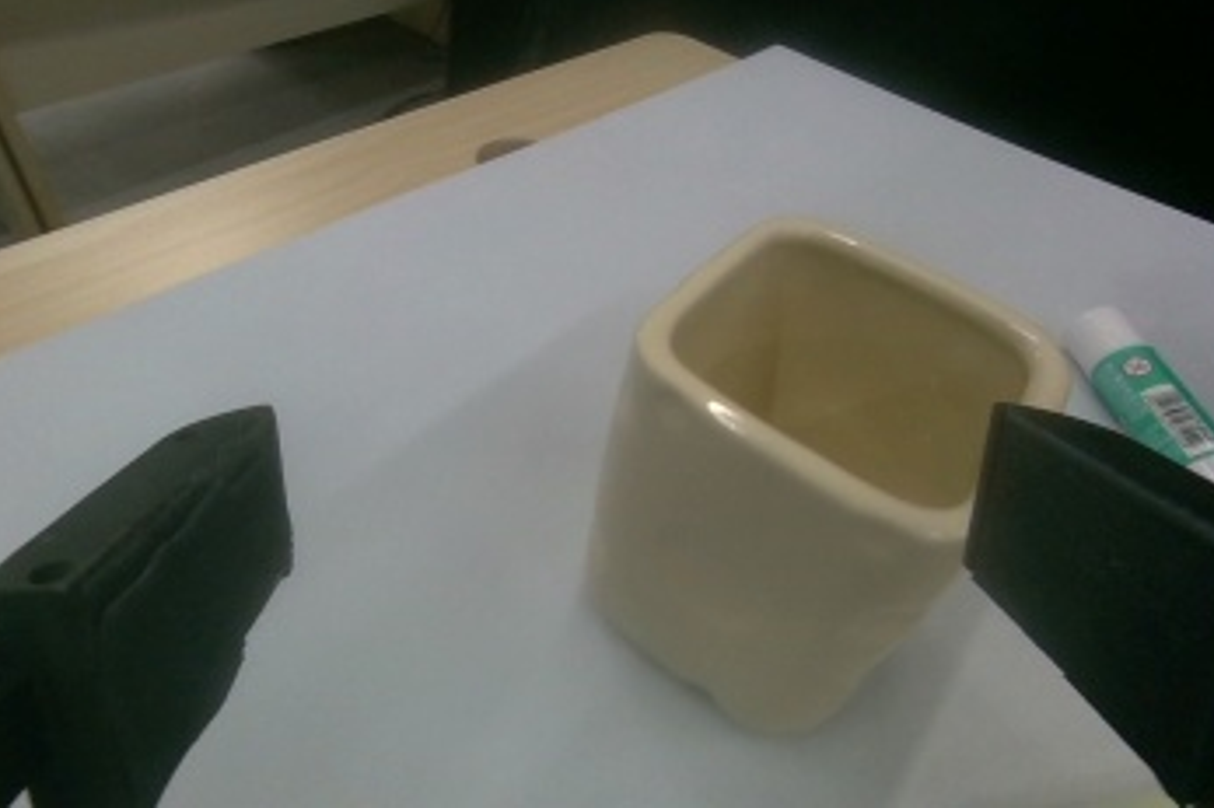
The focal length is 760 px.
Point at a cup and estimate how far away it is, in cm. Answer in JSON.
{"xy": [792, 494], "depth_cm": 14.4}
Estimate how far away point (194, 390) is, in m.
0.281
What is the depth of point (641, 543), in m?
0.184
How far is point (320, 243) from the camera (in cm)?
34.7
